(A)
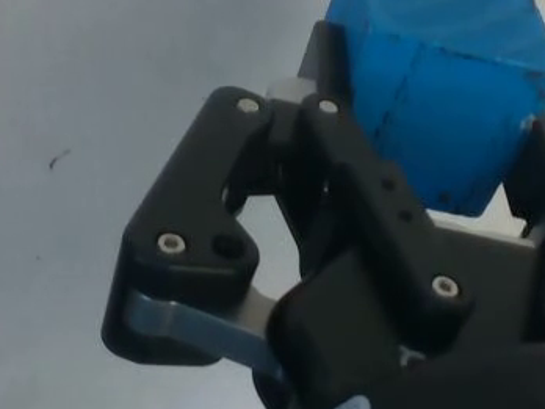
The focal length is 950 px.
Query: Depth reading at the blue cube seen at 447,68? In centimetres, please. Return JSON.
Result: {"value_cm": 21.3}
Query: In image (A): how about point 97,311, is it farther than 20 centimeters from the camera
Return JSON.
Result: {"value": true}
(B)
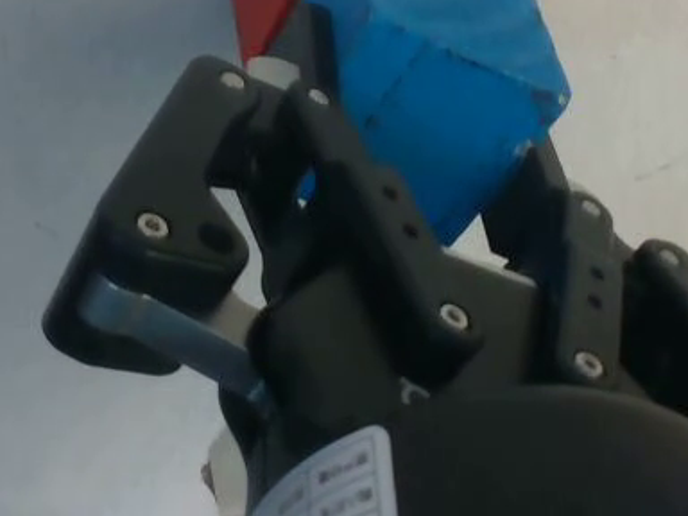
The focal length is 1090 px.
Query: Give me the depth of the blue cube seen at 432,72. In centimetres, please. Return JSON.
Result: {"value_cm": 21.8}
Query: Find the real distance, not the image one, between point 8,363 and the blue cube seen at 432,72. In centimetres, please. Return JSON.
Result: {"value_cm": 27.9}
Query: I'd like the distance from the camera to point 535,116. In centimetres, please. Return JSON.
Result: {"value_cm": 22.5}
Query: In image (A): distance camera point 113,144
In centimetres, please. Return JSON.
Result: {"value_cm": 43.7}
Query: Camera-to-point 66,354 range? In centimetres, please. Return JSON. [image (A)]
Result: {"value_cm": 54.1}
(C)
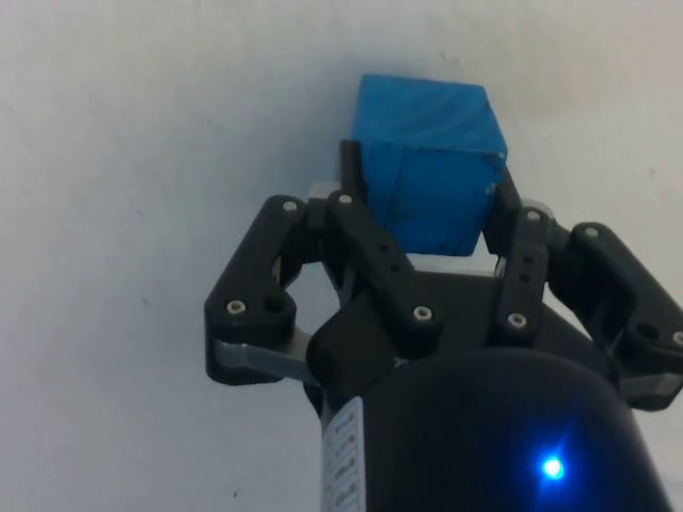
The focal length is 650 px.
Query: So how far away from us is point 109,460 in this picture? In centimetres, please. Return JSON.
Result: {"value_cm": 52.4}
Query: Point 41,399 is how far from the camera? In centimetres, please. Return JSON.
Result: {"value_cm": 46.5}
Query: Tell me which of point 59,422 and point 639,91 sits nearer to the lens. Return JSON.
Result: {"value": "point 639,91"}
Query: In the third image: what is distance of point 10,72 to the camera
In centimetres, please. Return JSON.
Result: {"value_cm": 29.7}
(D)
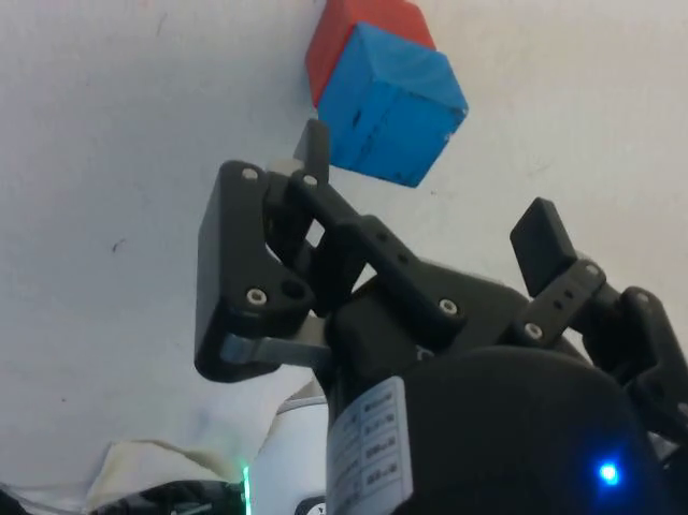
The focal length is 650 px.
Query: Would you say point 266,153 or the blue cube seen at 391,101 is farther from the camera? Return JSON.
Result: {"value": "point 266,153"}
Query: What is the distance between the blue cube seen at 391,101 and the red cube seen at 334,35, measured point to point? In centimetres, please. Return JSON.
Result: {"value_cm": 6.5}
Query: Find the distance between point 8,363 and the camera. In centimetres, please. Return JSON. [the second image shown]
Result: {"value_cm": 43.7}
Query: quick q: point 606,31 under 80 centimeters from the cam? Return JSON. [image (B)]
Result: {"value": true}
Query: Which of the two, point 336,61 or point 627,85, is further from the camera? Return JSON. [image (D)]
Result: {"value": "point 627,85"}
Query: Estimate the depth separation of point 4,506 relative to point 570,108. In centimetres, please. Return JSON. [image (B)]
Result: {"value_cm": 13.8}
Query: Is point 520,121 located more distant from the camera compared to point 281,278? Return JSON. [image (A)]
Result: {"value": false}
